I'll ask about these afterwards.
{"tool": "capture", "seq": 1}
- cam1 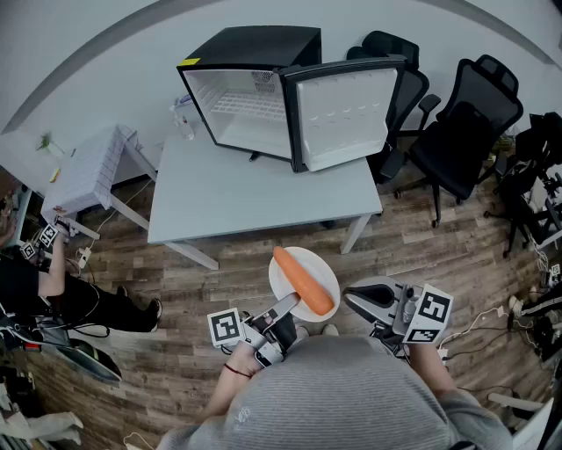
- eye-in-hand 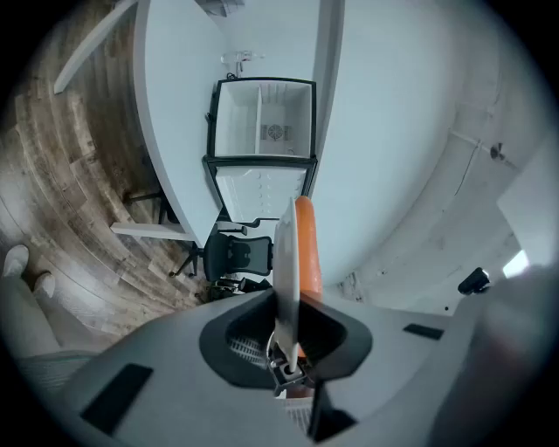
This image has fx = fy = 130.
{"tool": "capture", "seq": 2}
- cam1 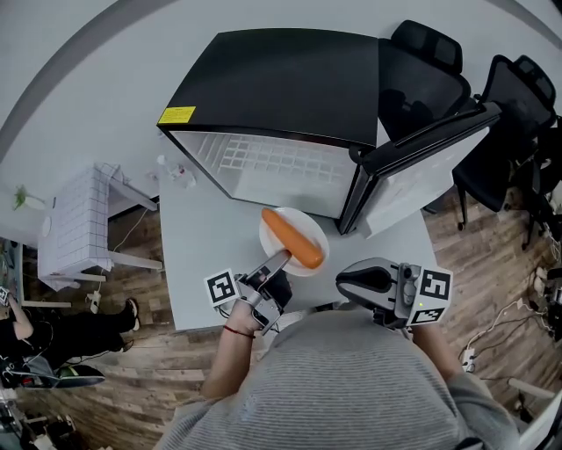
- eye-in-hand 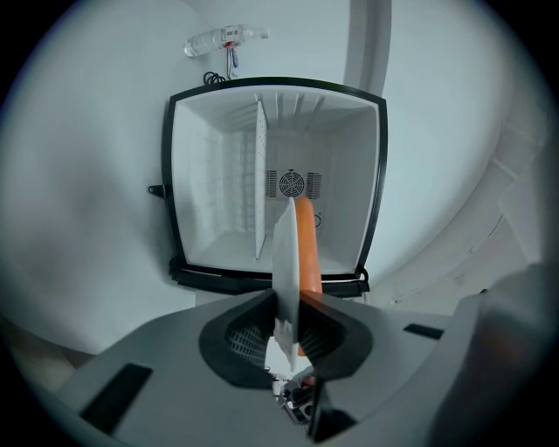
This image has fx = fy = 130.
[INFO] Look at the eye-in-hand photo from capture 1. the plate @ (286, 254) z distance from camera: 10.4 centimetres
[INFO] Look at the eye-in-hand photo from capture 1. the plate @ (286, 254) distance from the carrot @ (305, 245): 2.7 centimetres
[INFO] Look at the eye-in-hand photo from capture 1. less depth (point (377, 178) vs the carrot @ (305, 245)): the carrot @ (305, 245)
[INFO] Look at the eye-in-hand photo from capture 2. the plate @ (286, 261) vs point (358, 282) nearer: the plate @ (286, 261)
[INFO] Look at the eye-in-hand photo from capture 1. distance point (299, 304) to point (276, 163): 49.7 centimetres
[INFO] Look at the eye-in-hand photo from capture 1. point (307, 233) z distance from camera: 12.7 centimetres
